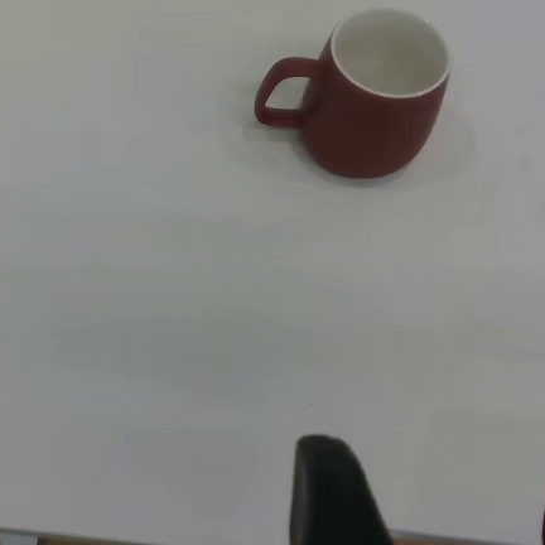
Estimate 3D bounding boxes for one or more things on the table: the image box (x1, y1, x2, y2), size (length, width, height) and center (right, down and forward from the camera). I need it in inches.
- dark red mug: [255, 9, 450, 178]; [4.6, 3.8, 3.4]; [2.3, -4.8, 22.3] in

